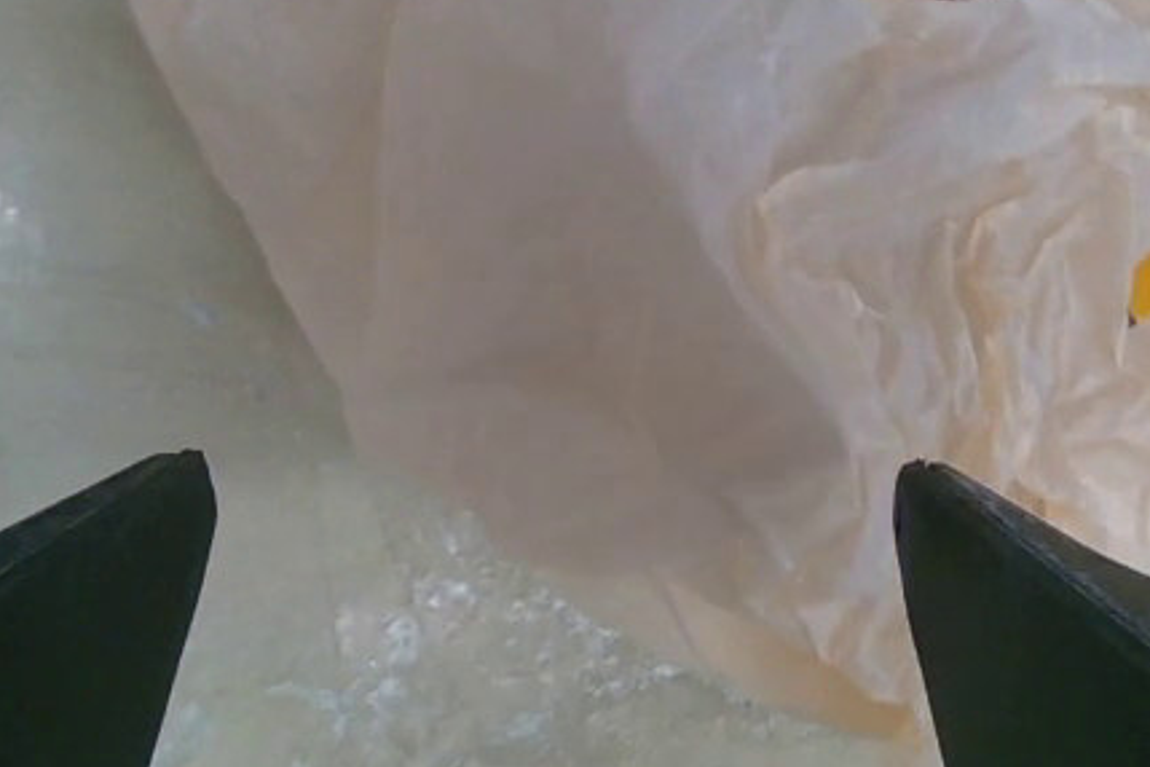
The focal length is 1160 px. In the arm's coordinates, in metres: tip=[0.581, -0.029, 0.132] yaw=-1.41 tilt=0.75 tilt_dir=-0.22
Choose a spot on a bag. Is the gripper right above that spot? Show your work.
Bag: at (832, 119)
Where the gripper would land: (402, 327)
Gap right in the image: about 0.050 m
Gap up in the image: about 0.047 m
Image right, in the arm's axes = (cos(yaw), sin(yaw)) = (cos(-1.41), sin(-1.41)) = (0.160, -0.987)
Image up, in the arm's axes = (-sin(yaw), cos(yaw)) = (0.987, 0.160)
Move = gap right * image right + gap up * image up = 0.050 * (0.160, -0.987) + 0.047 * (0.987, 0.160) = (0.054, -0.042) m
Target = tip + move = (0.581, -0.029) + (0.054, -0.042) = (0.635, -0.071) m
Distance to move = sqrt(0.054^2 + (-0.042)^2) = 0.068 m
Lined up (within 0.02 m)? 0.068 >= 0.02, so no
